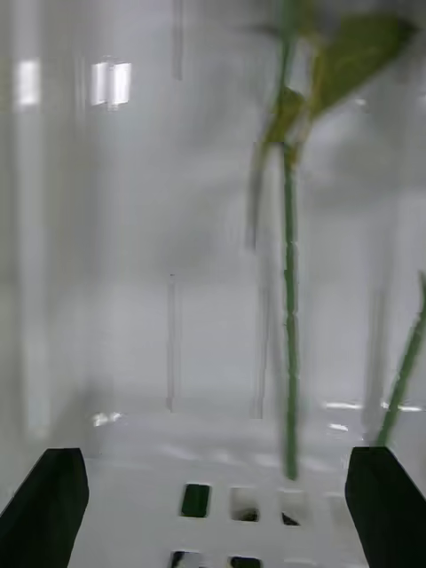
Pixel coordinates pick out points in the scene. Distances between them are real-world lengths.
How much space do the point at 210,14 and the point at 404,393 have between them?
22.0 cm

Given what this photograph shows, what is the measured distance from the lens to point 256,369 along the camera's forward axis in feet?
0.632

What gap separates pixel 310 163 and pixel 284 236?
38 millimetres

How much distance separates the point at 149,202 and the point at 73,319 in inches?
3.01

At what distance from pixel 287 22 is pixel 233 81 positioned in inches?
1.43

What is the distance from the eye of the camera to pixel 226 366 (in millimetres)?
194

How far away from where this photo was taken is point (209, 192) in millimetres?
181

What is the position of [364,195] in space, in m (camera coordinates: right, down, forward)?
(0.079, -0.045, 0.176)

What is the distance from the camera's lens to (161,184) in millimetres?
183

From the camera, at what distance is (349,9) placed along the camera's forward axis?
0.162 meters

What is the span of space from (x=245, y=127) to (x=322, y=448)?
0.178m

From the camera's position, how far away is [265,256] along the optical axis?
0.602 ft

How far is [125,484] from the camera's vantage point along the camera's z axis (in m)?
0.189

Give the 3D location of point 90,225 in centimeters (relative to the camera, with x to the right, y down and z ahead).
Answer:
(-6.4, -3.2, 18.9)

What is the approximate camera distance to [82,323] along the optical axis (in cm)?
19.5

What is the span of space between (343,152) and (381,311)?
8.4 cm

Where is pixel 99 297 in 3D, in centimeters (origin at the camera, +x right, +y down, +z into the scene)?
(-6.0, 0.7, 19.3)

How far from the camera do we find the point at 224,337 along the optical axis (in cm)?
19.2
